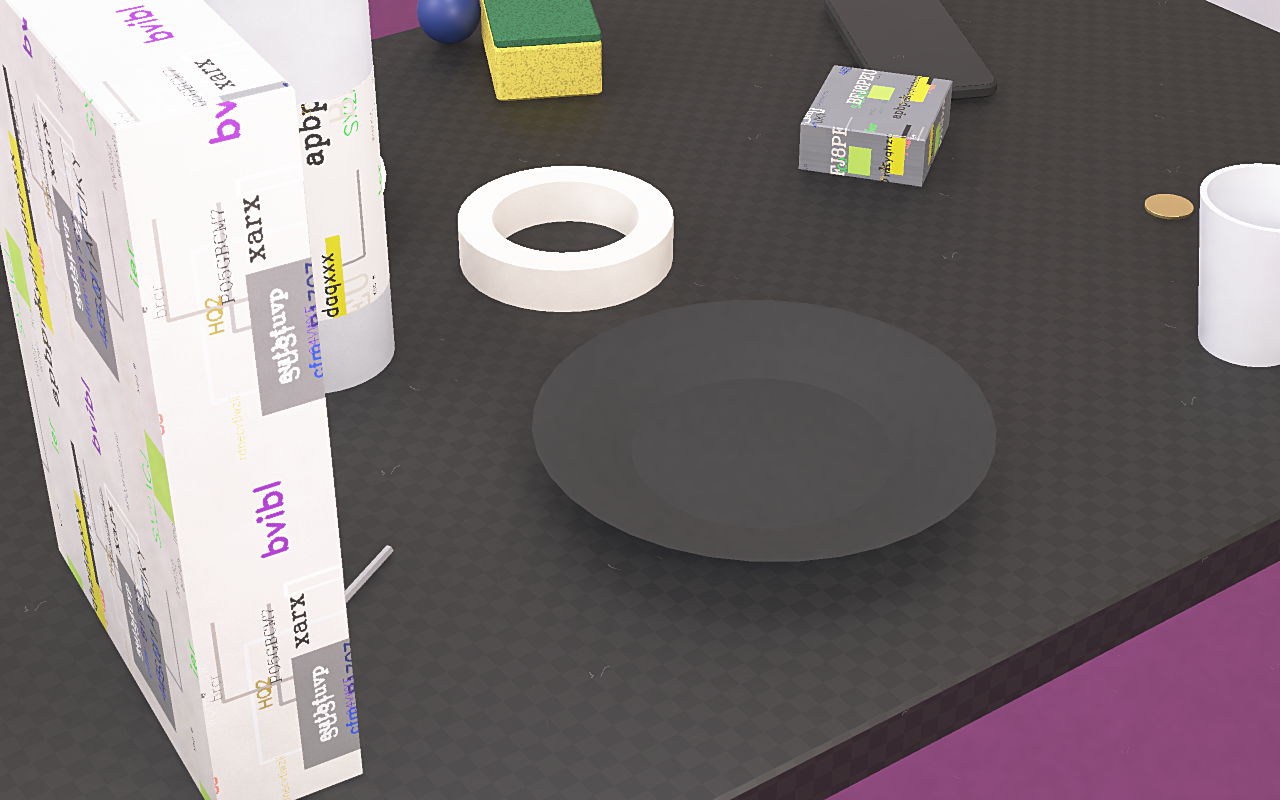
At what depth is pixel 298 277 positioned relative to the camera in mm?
679

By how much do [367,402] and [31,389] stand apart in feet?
0.613

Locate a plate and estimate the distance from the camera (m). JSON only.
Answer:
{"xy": [764, 430], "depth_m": 0.982}

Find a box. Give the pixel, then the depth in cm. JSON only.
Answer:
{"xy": [875, 125], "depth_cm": 118.3}

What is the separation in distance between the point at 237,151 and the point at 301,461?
0.118 m

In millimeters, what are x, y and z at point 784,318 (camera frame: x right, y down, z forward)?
(70, -39, 1037)

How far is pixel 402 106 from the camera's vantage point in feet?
4.165

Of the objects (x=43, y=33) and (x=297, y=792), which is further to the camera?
(x=297, y=792)

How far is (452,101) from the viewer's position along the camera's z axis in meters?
1.275

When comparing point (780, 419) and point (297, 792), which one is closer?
point (297, 792)

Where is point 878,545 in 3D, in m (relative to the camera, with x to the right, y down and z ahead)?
(0.098, 0.060, 0.883)

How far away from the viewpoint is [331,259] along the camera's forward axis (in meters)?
0.978

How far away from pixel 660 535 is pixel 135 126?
0.338 m

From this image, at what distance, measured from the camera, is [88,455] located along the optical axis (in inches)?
31.38

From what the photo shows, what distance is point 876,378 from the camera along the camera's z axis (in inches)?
39.62

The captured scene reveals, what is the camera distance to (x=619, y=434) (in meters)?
0.975

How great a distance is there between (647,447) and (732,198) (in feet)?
0.811

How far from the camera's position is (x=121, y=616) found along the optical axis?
2.727ft

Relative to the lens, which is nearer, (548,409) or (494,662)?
(494,662)
